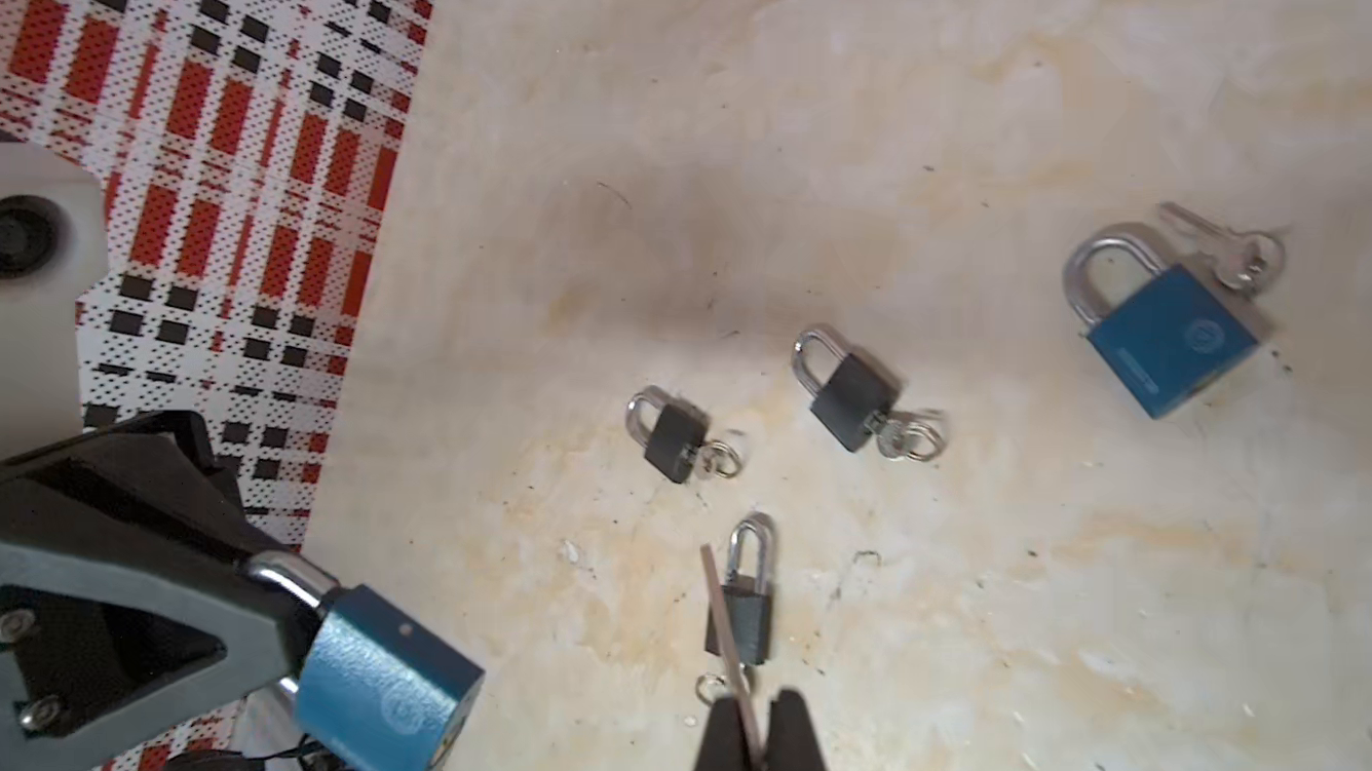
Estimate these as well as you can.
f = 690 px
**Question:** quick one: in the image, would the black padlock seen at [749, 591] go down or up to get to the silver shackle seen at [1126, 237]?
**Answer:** up

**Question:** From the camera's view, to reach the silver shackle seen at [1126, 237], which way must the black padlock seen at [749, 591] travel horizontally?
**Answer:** right

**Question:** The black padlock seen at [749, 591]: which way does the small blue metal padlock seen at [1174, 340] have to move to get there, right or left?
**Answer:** left

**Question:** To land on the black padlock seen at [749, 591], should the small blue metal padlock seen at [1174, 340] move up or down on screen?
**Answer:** down

